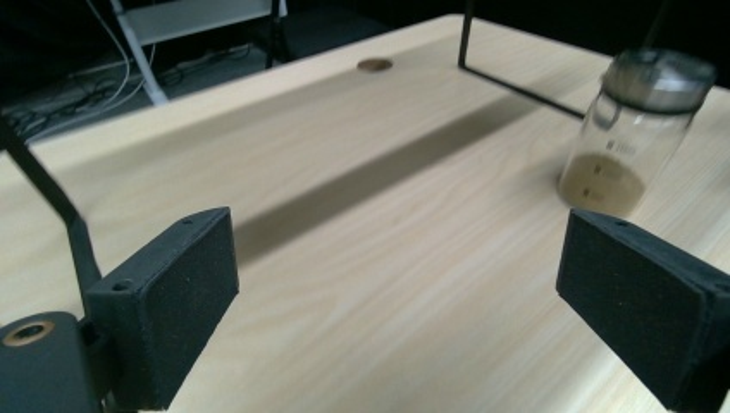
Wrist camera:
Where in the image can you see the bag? Not visible
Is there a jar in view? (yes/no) Yes
